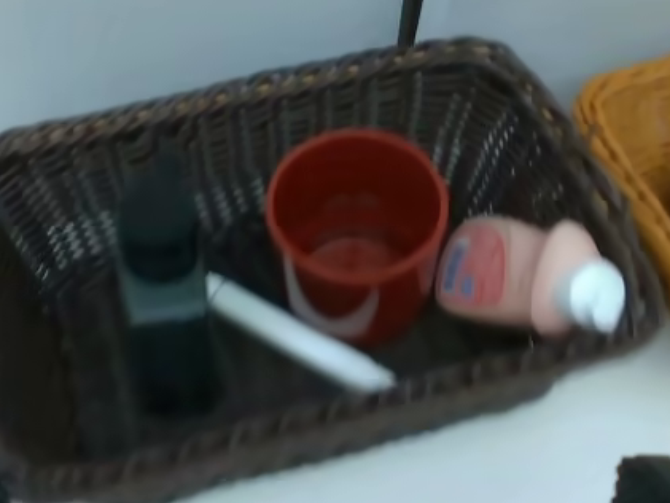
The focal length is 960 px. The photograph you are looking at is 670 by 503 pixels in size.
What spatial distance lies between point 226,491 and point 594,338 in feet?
0.61

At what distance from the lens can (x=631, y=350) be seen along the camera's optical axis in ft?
1.34

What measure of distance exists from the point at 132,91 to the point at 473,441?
25.0 centimetres

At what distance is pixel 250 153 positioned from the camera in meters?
0.51

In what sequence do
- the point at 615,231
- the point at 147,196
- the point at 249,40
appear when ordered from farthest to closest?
the point at 249,40, the point at 615,231, the point at 147,196

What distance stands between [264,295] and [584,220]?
0.17 m

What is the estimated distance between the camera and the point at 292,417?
376mm

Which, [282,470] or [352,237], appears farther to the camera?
[352,237]

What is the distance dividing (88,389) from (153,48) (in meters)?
0.17

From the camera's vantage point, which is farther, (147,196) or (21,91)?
(21,91)

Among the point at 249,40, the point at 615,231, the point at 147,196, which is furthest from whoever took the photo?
the point at 249,40

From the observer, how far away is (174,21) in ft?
1.54

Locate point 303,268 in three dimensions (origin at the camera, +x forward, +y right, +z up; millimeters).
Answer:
(430, -14, -7)

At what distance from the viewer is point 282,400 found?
0.49 metres

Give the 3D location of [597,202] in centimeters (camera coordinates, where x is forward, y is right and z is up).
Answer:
(44.4, 11.8, 2.2)

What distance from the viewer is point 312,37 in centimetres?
50.7

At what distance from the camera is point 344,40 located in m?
0.52

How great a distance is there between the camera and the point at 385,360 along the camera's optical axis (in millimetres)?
497

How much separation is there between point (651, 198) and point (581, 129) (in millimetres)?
52

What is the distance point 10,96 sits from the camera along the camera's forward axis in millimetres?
481

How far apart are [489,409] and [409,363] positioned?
0.150 feet

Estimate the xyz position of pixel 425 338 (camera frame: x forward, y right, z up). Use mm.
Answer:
(505, 47, -45)
